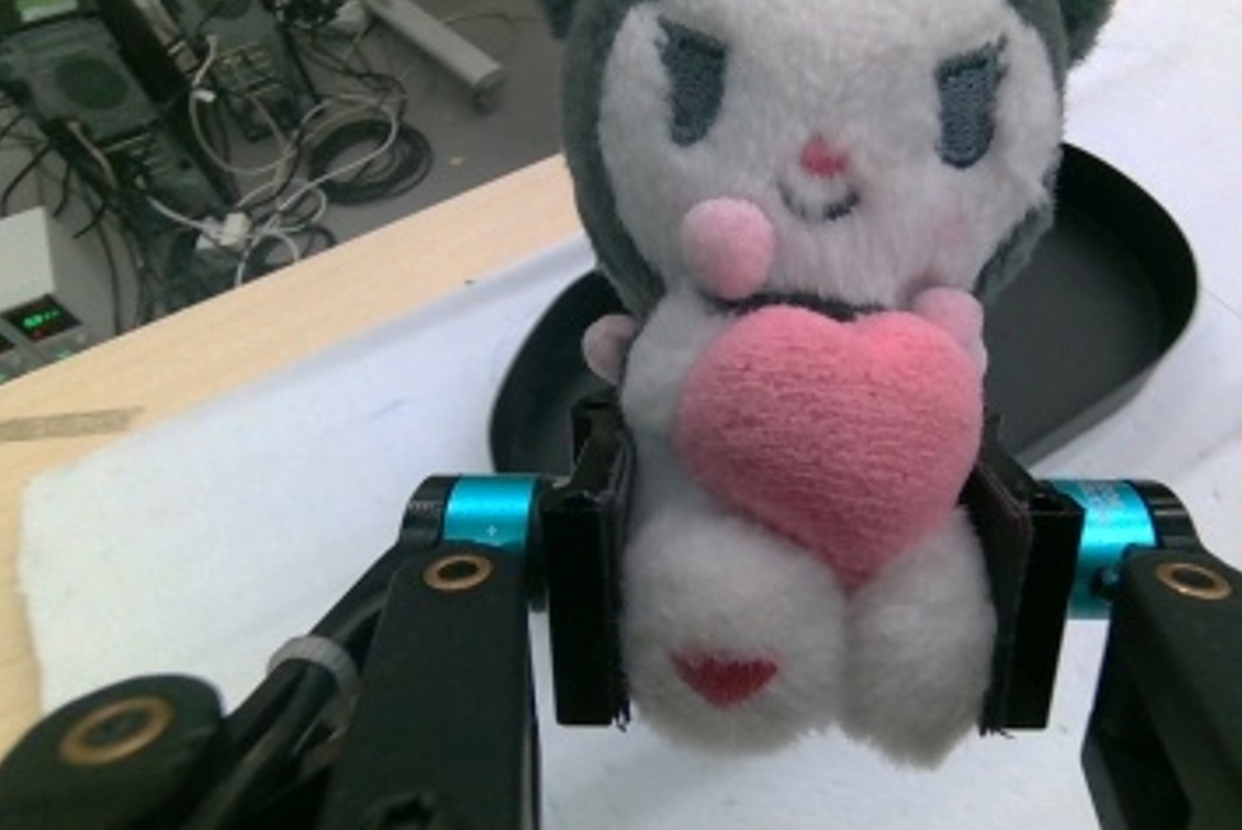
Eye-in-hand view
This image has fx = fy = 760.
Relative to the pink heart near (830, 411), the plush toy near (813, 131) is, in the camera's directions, 0.1 cm to the left, 2.3 cm up and 0.5 cm forward.
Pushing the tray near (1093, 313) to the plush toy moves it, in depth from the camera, closer
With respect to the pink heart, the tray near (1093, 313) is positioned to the right in the frame.
